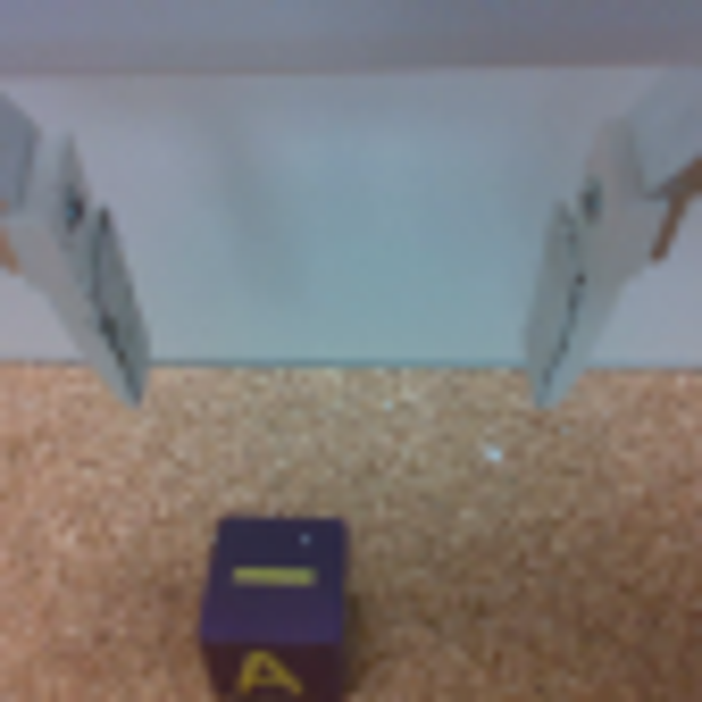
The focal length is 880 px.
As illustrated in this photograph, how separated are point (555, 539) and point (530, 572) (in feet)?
0.05

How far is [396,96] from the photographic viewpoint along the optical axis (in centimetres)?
24.2

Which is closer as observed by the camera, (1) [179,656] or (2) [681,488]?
(1) [179,656]

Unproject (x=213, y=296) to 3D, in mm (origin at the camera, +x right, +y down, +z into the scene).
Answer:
(-49, -19, 294)

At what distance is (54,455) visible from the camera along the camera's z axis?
0.941ft

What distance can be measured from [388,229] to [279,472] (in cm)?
8.5

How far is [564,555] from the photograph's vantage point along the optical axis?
0.26 meters

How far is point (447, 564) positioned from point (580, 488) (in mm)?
51

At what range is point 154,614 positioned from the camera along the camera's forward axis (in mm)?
247

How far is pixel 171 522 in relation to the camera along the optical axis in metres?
0.27

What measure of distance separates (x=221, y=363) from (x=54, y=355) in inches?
2.31

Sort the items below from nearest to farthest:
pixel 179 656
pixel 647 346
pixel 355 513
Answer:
pixel 179 656, pixel 355 513, pixel 647 346

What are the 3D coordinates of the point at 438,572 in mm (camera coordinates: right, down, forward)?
(23, 64, 257)

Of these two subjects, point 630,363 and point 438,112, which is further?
point 630,363

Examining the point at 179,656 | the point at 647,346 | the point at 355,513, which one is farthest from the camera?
the point at 647,346

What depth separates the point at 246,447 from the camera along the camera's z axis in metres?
0.29

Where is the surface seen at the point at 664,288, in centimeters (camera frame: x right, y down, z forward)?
(9.8, -2.1, 28.6)

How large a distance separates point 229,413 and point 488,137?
12.5 cm

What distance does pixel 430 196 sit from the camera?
0.866ft

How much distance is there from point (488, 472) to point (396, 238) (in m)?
0.08

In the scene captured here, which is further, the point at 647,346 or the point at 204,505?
the point at 647,346

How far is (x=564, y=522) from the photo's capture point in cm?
26.8

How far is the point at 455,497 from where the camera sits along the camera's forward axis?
275 millimetres
